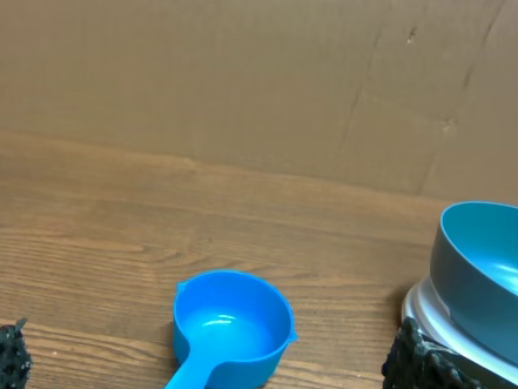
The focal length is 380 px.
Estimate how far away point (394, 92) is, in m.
0.551
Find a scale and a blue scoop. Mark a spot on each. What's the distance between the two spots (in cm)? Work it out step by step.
Scale: at (423, 307), depth ≈ 32.1 cm
Blue scoop: at (235, 334), depth ≈ 30.5 cm
Difference in the image plane ≈ 16.1 cm
Depth difference = 32.1 - 30.5 = 1.6 cm
Total distance = sqrt(difference in the image plane^2 + depth difference^2) = sqrt(16.1^2 + 1.6^2) = 16.2 cm
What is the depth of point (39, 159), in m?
0.546
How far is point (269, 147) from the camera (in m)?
0.602
